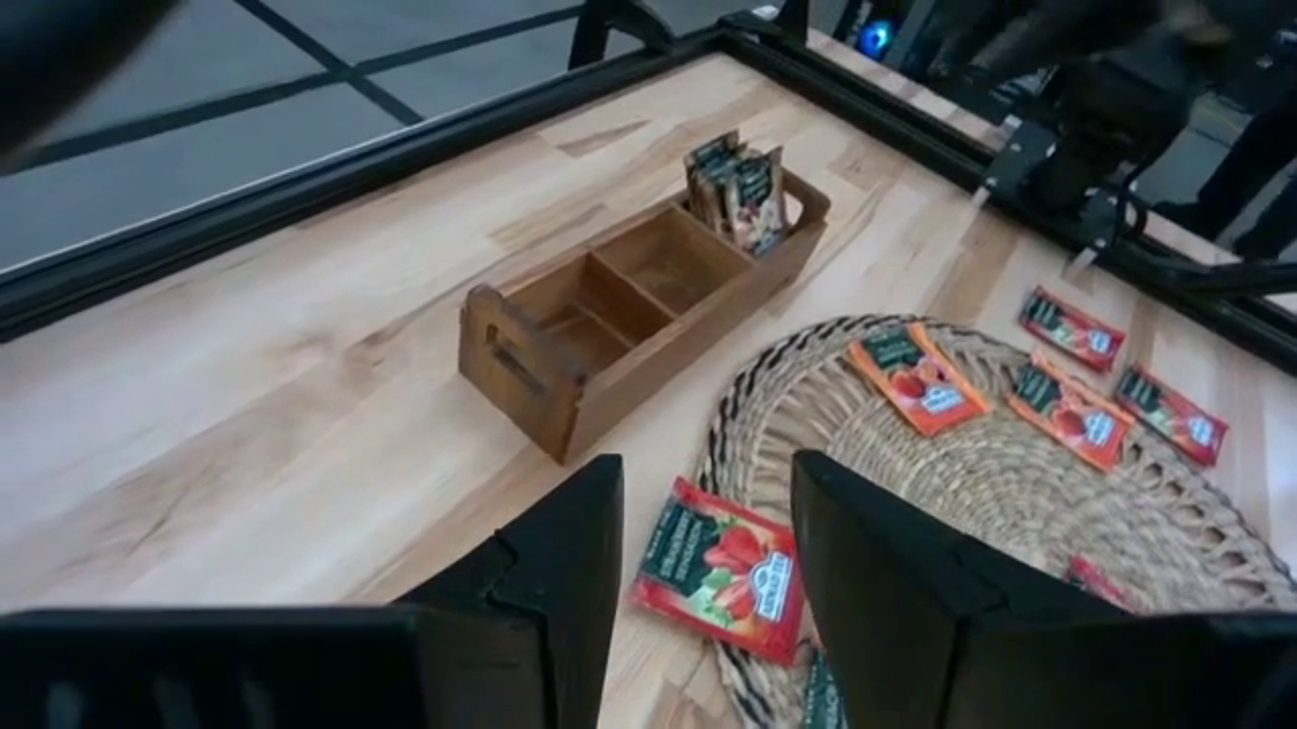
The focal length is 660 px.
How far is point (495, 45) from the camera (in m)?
2.204
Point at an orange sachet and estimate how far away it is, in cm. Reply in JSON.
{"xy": [898, 357], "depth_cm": 42.0}
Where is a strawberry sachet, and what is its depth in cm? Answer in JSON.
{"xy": [718, 580], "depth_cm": 28.6}
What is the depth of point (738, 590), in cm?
28.6
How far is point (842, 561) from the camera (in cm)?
8.4
